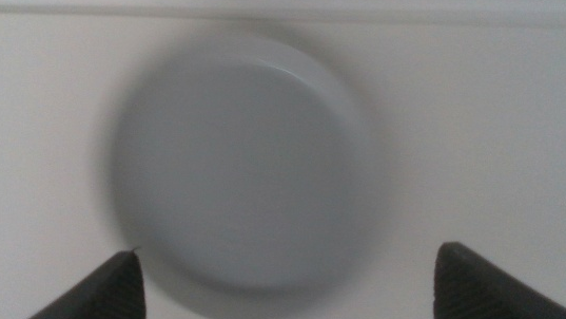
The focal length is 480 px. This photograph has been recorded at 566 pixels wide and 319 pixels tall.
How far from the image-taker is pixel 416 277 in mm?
326

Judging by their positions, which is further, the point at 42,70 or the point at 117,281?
the point at 42,70

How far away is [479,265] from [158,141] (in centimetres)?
26.8

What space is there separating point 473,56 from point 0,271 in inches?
14.31

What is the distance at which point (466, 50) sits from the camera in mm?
362

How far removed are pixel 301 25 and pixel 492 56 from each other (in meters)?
0.145

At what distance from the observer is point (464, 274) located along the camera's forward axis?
100 millimetres

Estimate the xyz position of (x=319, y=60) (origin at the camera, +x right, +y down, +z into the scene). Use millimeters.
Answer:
(27, -73, 353)

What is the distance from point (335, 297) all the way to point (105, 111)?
20.5cm

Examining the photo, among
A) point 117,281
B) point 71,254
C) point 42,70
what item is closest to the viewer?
point 117,281

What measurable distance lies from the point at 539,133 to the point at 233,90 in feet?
0.739

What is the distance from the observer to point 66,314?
0.085 m

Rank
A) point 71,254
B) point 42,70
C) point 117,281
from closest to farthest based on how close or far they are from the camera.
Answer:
point 117,281 → point 71,254 → point 42,70

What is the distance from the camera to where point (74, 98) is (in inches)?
13.29

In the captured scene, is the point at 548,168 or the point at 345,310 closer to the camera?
the point at 345,310

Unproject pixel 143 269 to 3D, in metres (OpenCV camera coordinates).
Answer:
(-0.092, 0.073, 0.316)

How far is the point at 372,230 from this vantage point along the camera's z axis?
330mm

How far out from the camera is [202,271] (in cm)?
31.7

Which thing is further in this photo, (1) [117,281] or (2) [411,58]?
(2) [411,58]

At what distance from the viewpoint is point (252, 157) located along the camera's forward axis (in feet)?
1.098

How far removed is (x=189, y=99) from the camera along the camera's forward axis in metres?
0.341

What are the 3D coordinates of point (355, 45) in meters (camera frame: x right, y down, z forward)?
(0.054, -0.085, 0.357)

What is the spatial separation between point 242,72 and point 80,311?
277mm
